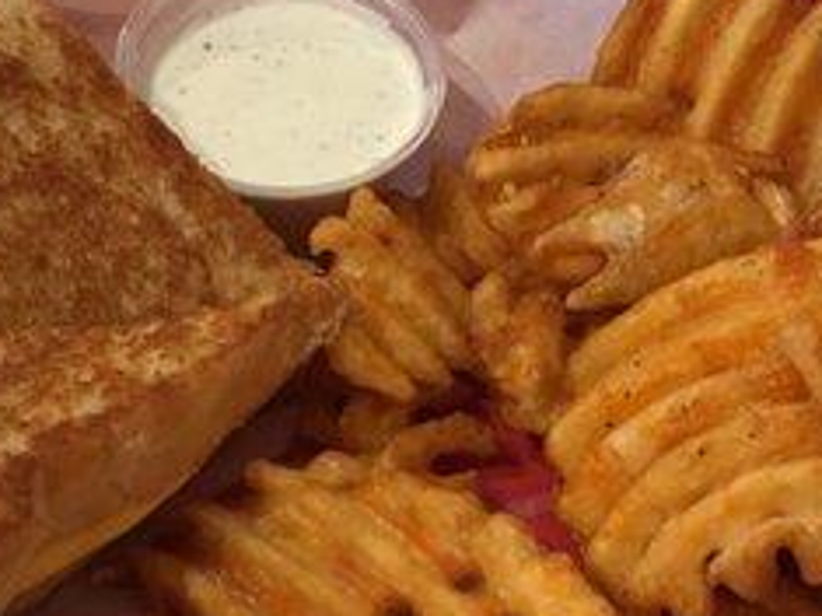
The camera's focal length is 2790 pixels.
Q1. From the camera, how far is the white dipping sauce?
A1. ~54.7 centimeters

